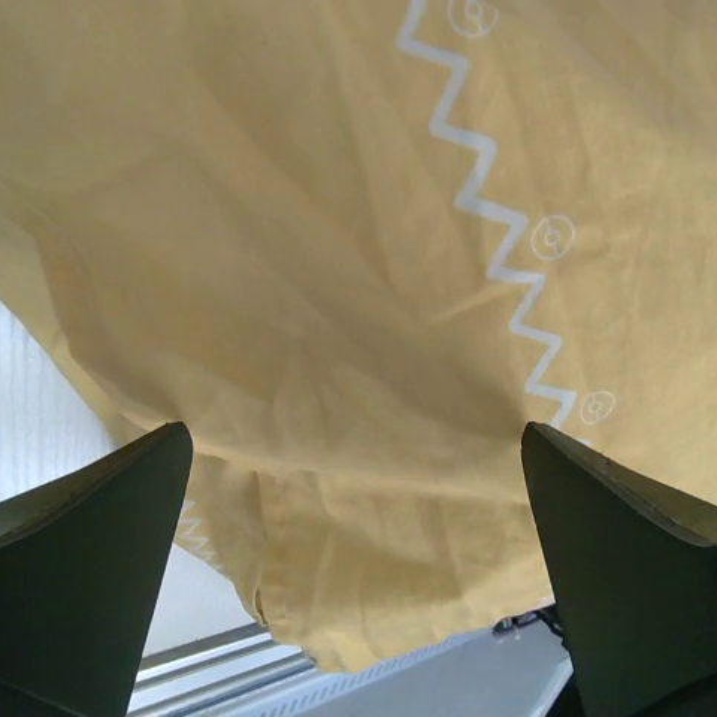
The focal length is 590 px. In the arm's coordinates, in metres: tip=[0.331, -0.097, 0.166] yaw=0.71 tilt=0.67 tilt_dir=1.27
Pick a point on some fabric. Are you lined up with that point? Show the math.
Fabric: at (359, 238)
Going straight down, the gripper lands at: (352, 433)
Offset right in the image ≈ 0.005 m
Offset up in the image ≈ 0.050 m
Image right, in the arm's axes = (cos(yaw), sin(yaw)) = (cos(0.71), sin(0.71)) = (0.758, 0.652)
Image up, in the arm's axes = (-sin(yaw), cos(yaw)) = (-0.652, 0.758)
Move = offset right × image right + offset up × image up = 0.005 × (0.758, 0.652) + 0.050 × (-0.652, 0.758) = (-0.029, 0.041) m
Goal = tip + move = (0.331, -0.097) + (-0.029, 0.041) = (0.302, -0.056) m
Distance to move = √((-0.029)² + 0.041²) = 0.050 m
Lined up (within 0.02 m)? 0.050 ≥ 0.02, so no
